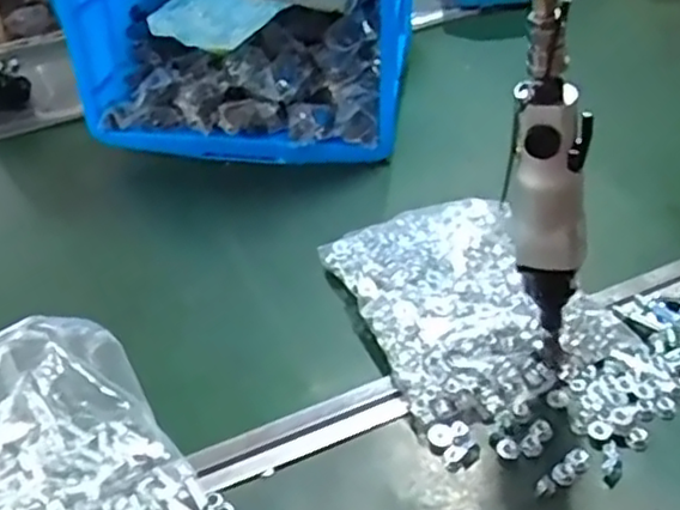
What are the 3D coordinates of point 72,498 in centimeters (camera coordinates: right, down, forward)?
(-19.1, 17.4, 53.9)

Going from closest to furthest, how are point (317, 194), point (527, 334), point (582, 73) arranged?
point (527, 334) → point (317, 194) → point (582, 73)

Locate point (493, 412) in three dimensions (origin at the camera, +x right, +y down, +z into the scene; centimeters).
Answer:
(12.2, 12.4, 59.7)

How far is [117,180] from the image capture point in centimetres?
90.5

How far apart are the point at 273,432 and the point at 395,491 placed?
0.110 metres

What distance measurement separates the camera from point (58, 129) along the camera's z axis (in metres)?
1.044

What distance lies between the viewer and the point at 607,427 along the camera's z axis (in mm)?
581

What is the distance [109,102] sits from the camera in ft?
3.048

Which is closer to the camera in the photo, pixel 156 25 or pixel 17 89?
pixel 156 25

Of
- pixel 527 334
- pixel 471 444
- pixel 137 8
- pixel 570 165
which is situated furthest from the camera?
pixel 137 8

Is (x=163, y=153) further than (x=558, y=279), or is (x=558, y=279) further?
(x=163, y=153)

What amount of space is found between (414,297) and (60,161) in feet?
1.778

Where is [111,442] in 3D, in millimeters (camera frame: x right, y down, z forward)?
(-175, 144, 580)

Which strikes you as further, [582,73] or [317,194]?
[582,73]

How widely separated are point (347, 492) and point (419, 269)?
0.731 feet

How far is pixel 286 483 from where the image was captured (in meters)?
0.573

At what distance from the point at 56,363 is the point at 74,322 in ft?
0.153

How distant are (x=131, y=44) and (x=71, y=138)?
160 millimetres

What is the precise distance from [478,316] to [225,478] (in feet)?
0.798

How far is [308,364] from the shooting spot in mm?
670

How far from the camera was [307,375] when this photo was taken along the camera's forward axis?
2.166 feet

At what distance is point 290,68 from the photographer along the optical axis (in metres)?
0.923

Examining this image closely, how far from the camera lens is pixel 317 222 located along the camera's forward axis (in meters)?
0.818
